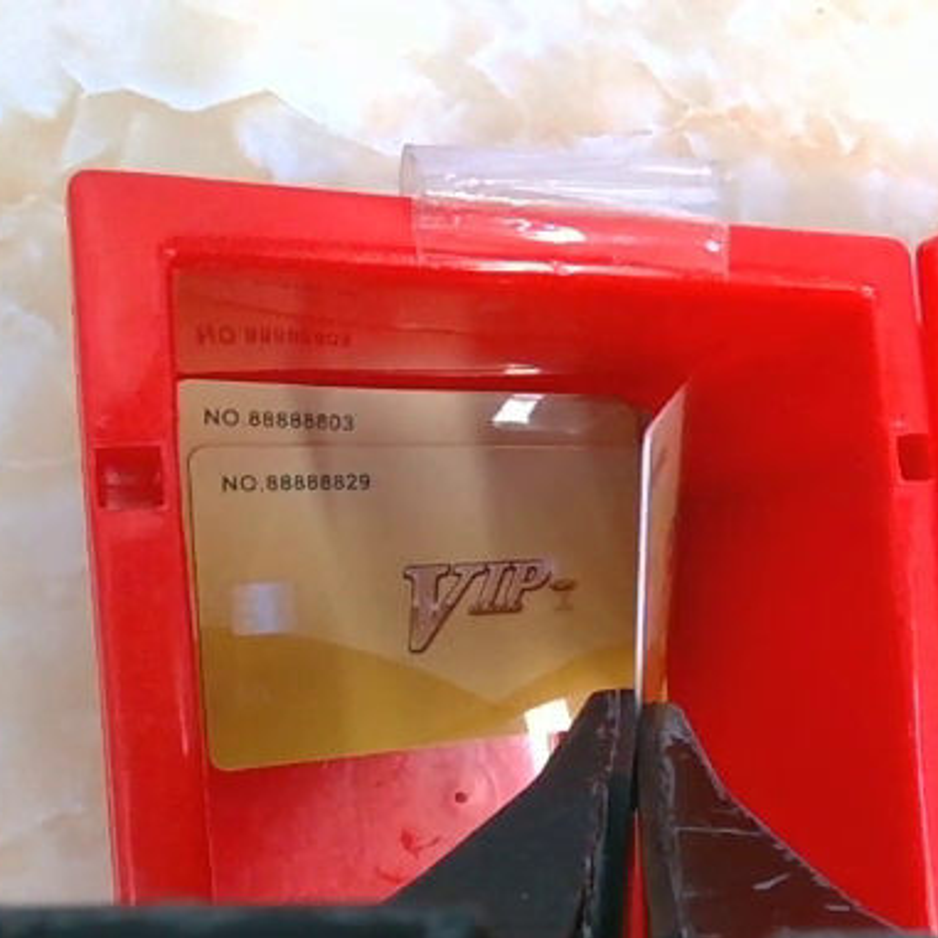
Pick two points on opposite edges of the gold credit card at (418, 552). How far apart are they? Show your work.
Physical size ≈ 6.3 cm
Edges: (407, 393), (432, 742)
Apparent size = √((432 − 407)² + (742 − 393)²) = 350 px
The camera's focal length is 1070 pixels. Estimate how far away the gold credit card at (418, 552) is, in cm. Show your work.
Depth = focal length × physical size / apparent size = 1070 × 6.3 / 350 = 19.3 cm
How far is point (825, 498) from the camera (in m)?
0.178
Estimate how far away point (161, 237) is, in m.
0.123
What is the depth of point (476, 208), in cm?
13.8
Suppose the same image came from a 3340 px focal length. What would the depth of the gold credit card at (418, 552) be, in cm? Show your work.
Depth = focal length × physical size / apparent size = 3340 × 6.3 / 350 = 60.1 cm
